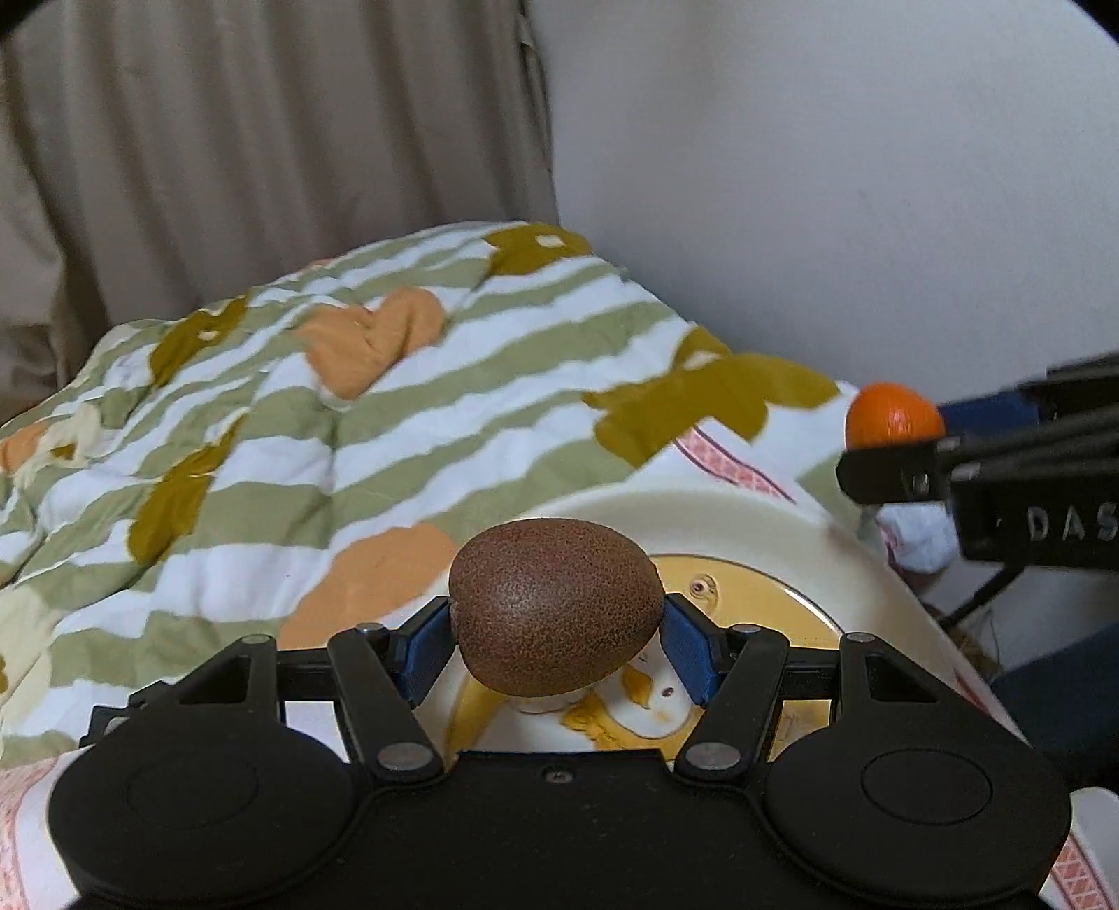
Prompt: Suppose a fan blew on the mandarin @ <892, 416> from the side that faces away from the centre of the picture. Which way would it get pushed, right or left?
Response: left

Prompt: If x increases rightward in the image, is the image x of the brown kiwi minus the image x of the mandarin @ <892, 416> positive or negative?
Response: negative

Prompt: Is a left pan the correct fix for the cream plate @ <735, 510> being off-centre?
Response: no

